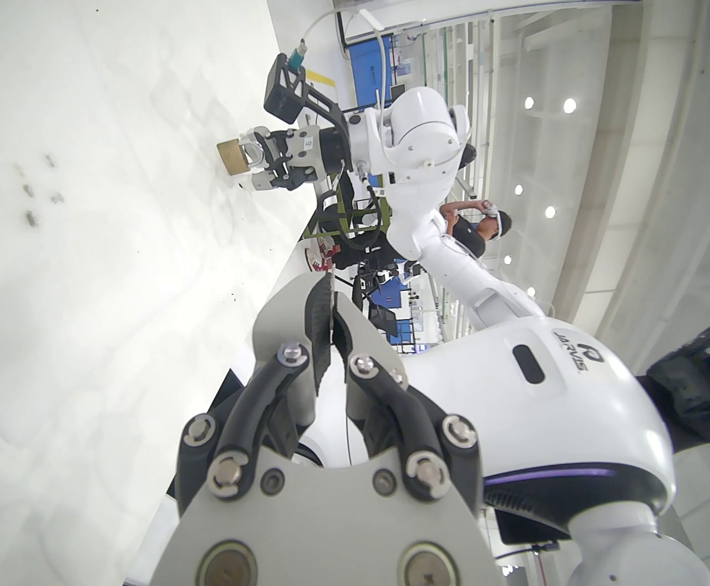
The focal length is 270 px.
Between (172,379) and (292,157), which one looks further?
(292,157)

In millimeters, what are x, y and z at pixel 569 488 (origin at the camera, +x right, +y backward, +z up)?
(270, -281, -222)

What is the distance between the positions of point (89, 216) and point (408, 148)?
33.4cm

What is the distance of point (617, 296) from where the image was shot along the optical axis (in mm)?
3890

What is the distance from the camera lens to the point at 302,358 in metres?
0.086

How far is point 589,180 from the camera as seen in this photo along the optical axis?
354.3cm

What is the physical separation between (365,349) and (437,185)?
35.4cm

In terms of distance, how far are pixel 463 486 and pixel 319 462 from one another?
1.304 feet

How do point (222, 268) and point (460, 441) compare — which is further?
point (222, 268)

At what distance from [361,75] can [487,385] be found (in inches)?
236.29

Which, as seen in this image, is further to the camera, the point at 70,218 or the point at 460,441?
the point at 70,218

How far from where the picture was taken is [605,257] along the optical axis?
145.40 inches

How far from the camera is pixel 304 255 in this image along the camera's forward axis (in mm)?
2494

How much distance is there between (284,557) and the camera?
0.154 ft

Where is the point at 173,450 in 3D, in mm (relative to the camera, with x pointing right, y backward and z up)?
(-164, -259, -157)

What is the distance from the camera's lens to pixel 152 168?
260 mm

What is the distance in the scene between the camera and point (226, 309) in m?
0.362

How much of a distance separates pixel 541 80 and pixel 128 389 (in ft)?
19.033

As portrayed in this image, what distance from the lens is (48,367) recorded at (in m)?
0.164

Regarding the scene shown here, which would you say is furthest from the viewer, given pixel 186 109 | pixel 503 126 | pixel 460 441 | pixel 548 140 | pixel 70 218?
pixel 503 126

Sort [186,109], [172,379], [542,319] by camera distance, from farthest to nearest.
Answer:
1. [542,319]
2. [186,109]
3. [172,379]

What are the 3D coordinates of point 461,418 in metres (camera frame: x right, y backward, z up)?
(0.036, -0.075, -0.035)

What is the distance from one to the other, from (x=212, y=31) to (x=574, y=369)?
680mm
